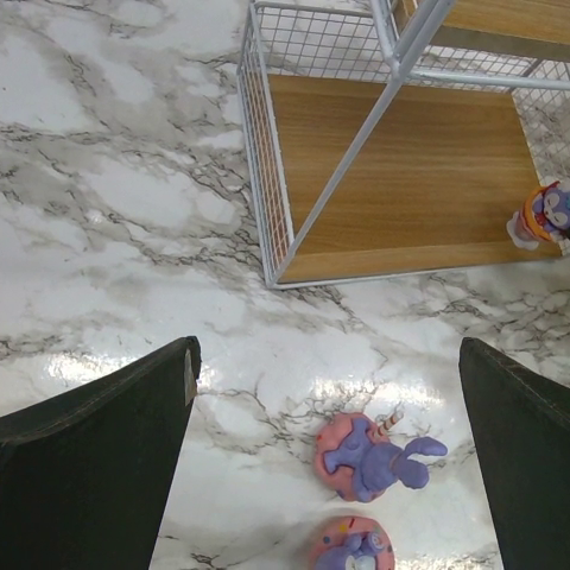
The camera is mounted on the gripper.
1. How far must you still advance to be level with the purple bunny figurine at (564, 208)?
About 21.8 cm along the axis.
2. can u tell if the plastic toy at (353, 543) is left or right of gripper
Looks like right.
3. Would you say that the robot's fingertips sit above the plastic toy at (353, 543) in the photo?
Yes.
